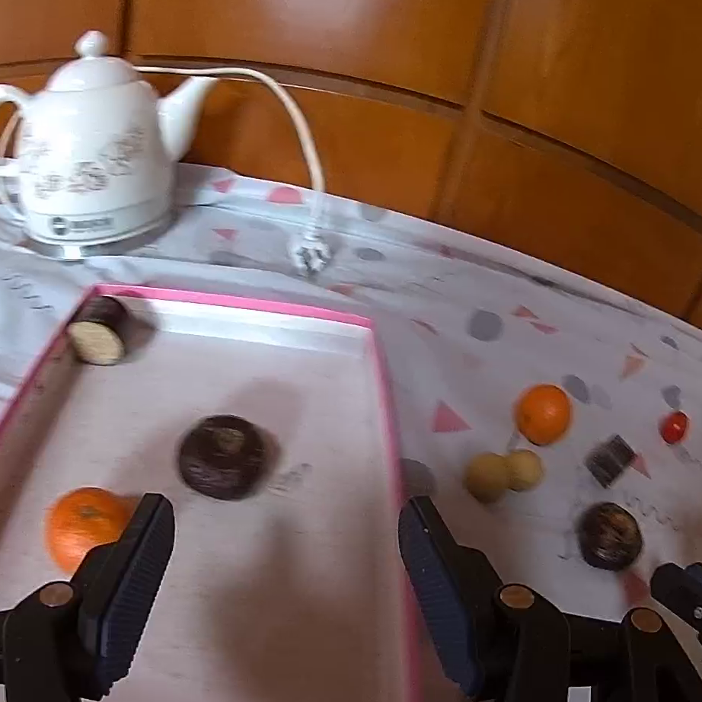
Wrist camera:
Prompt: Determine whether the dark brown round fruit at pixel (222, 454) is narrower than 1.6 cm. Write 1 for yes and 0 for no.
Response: 0

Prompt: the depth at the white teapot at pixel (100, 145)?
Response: The camera is 32 cm from the white teapot at pixel (100, 145).

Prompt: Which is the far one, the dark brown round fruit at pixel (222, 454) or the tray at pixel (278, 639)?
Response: The dark brown round fruit is further away.

